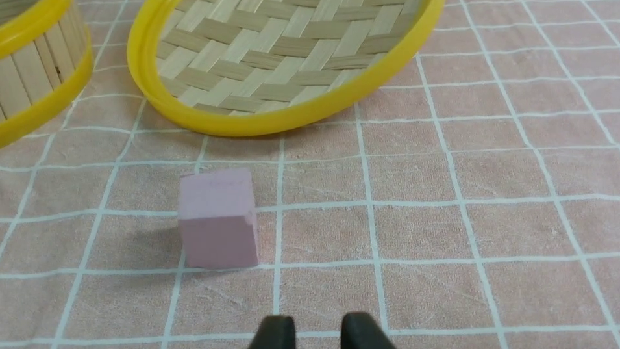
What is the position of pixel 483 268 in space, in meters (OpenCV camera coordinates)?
(0.081, 0.044, 0.277)

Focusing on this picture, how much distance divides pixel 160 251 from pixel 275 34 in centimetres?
19.9

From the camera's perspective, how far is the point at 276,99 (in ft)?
1.22

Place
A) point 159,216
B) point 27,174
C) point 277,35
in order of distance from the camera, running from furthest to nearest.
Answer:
1. point 277,35
2. point 27,174
3. point 159,216

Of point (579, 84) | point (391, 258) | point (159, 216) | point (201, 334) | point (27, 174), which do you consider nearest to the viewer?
point (201, 334)

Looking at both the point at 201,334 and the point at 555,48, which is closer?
the point at 201,334

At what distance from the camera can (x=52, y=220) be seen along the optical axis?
1.028ft

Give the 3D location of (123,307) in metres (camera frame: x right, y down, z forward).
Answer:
(-0.087, 0.062, 0.269)

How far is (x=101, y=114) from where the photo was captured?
0.39 m

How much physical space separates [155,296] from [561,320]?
0.594 ft

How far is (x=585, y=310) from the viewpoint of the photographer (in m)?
0.26

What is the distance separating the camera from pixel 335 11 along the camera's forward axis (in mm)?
416

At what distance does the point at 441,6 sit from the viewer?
1.207ft

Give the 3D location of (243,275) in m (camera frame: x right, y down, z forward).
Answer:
(-0.032, 0.049, 0.280)

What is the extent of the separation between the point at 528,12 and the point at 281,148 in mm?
247

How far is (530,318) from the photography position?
25.5 cm

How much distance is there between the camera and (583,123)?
360 mm

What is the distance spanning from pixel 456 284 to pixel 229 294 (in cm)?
10.5

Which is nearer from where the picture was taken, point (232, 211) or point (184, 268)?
point (232, 211)

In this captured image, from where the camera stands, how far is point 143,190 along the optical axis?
0.33m

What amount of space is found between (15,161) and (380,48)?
0.758 feet

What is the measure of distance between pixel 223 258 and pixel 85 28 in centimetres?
24.9
